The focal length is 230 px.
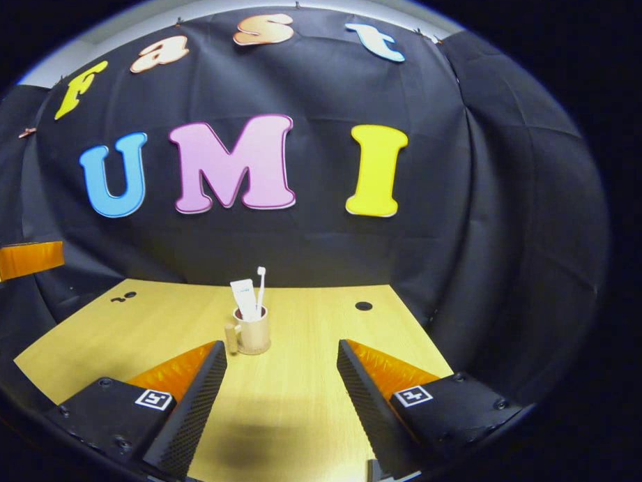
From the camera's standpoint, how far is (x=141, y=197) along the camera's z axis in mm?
530

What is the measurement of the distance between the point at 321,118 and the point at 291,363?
709mm

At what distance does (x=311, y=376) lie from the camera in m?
0.392

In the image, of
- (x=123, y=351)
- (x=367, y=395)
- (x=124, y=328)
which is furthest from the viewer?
(x=124, y=328)

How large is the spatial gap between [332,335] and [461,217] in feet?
2.026

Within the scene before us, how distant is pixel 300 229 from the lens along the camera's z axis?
2.215 ft

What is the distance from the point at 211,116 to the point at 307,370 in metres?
0.777

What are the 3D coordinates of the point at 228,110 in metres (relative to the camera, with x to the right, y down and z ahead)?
(-0.234, -0.422, 0.492)

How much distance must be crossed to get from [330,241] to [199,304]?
0.493 metres

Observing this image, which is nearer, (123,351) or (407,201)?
(123,351)

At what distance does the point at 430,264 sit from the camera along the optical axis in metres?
0.761

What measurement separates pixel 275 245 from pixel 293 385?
1.521 feet

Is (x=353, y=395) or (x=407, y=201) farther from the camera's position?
(x=407, y=201)

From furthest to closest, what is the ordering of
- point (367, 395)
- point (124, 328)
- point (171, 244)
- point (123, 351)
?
point (171, 244) → point (124, 328) → point (123, 351) → point (367, 395)

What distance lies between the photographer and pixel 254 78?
46.3 cm

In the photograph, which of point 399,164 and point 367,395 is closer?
point 367,395

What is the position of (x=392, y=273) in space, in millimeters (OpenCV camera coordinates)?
(267, 132, 789)

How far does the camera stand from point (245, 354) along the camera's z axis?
44.4 cm

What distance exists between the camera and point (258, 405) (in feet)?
0.974

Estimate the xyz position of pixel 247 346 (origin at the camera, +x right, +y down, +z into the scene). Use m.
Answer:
(-0.163, 0.282, 0.453)

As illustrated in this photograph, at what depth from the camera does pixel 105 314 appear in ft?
1.511

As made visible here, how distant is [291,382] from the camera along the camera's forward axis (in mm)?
370

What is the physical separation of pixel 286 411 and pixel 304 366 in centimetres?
13.9
